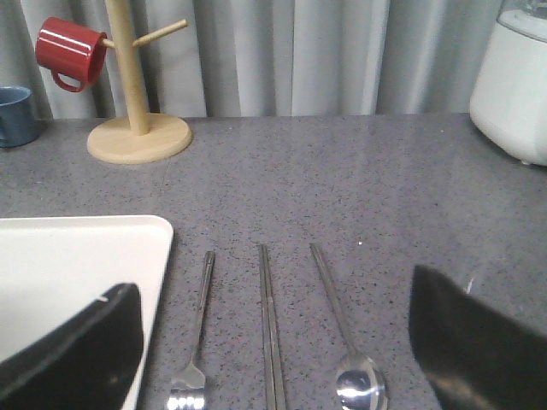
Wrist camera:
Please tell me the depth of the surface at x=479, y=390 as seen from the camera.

Roughly 8.2 centimeters.

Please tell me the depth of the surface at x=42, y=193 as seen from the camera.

Roughly 51.3 centimeters.

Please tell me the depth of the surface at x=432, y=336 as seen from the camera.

Roughly 10.3 centimeters.

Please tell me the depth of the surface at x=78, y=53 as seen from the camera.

Roughly 52.9 centimeters.

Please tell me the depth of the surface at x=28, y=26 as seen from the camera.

Roughly 61.4 centimeters.

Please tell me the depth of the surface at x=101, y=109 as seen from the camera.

Roughly 71.3 centimeters.

